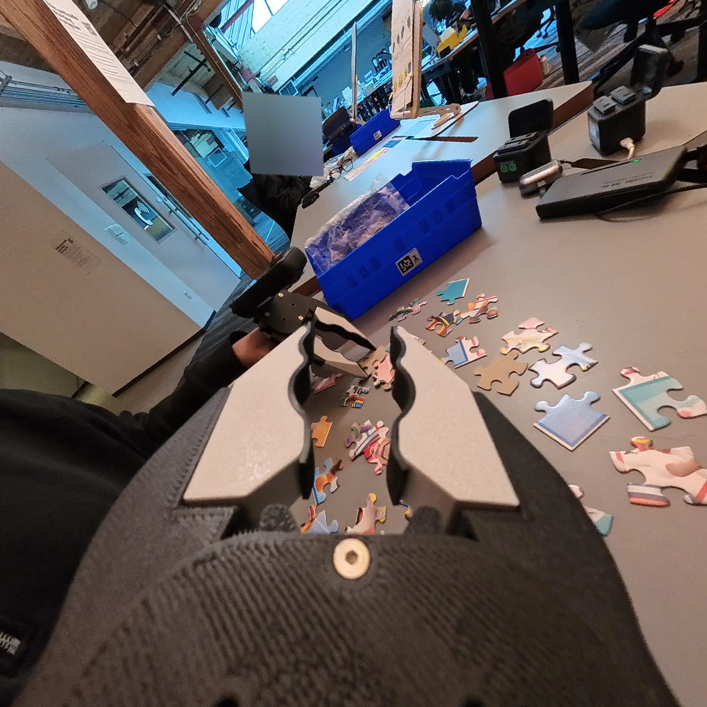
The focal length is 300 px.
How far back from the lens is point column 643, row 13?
~172.1 cm
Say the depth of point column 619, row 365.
~23.5 cm
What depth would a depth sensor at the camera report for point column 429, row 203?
~43.8 cm
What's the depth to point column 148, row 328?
~396.7 cm
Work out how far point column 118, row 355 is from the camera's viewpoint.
~410.6 cm
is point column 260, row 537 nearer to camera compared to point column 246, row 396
Yes
